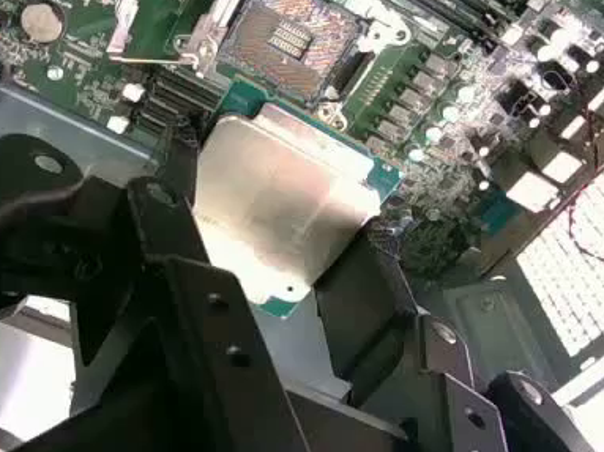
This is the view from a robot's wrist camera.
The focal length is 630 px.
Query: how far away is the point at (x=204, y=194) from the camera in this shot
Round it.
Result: Roughly 6 inches
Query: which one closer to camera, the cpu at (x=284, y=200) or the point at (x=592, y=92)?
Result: The cpu at (x=284, y=200)
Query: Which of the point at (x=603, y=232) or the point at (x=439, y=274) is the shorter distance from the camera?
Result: The point at (x=603, y=232)
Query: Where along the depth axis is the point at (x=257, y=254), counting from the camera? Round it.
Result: Roughly 6 inches
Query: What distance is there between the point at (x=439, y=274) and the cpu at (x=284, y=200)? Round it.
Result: Roughly 11 inches
